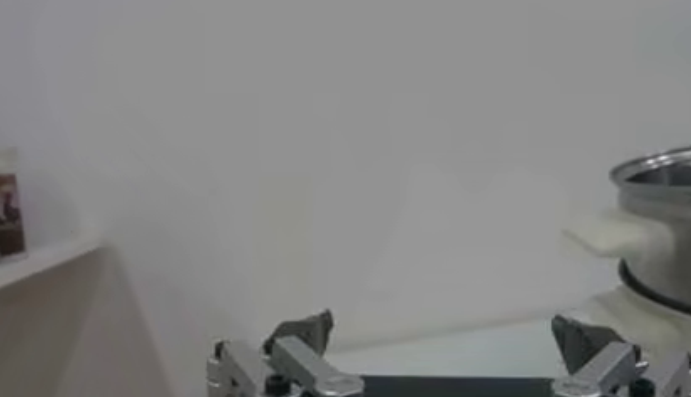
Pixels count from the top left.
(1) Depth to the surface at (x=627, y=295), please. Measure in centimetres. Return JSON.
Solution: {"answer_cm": 35.8}
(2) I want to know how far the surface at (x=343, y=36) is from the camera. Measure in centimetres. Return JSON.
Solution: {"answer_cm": 70.5}
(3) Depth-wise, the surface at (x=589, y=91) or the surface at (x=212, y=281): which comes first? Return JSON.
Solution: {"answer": "surface at (x=589, y=91)"}
